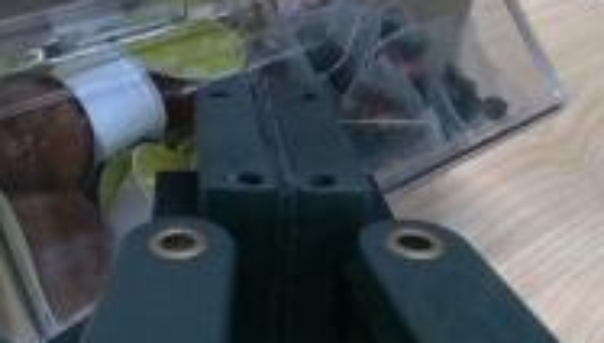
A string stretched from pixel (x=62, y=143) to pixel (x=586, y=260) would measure 28.7cm.
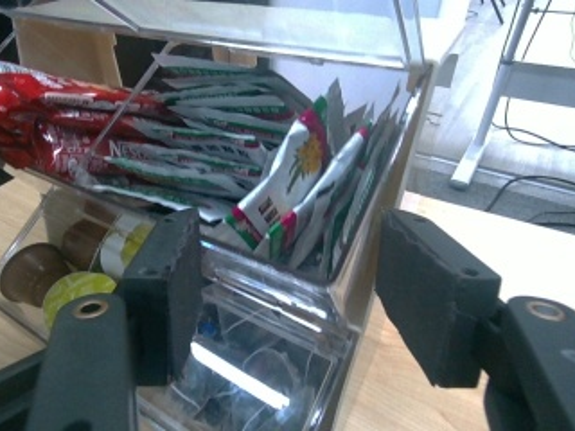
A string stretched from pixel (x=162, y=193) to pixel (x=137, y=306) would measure 10.9cm.
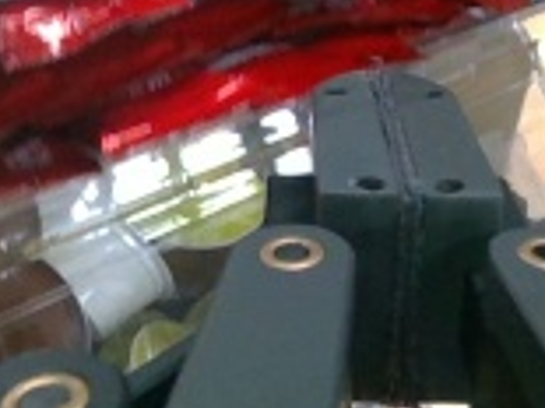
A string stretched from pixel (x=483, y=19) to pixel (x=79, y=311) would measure 15.0cm.
